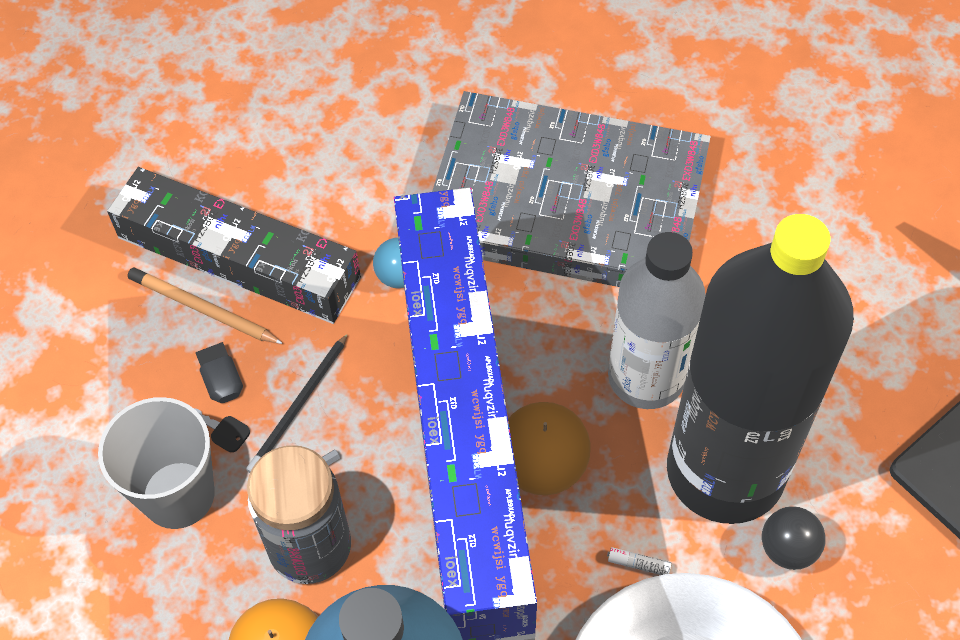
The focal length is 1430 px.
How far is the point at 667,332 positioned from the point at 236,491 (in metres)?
0.34

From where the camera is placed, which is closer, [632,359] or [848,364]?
[632,359]

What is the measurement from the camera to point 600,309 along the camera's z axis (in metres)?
1.12

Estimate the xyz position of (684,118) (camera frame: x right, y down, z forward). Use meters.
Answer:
(0.173, -0.171, 1.213)

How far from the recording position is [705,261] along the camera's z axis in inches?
44.94

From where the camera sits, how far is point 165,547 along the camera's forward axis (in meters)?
1.03

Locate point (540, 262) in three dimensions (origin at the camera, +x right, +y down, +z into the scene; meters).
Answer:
(0.048, -0.045, 1.127)

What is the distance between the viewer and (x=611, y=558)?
39.76 inches

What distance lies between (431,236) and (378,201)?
26.7 cm

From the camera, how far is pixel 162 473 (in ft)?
3.45

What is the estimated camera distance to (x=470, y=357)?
873mm

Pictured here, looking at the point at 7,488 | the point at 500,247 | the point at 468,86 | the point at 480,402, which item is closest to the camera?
the point at 480,402

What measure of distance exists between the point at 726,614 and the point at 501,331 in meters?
0.28

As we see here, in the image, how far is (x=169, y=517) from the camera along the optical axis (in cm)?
100.5

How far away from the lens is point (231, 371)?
3.551 ft

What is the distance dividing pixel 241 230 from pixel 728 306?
0.44 m

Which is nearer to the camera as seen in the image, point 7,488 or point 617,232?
point 7,488
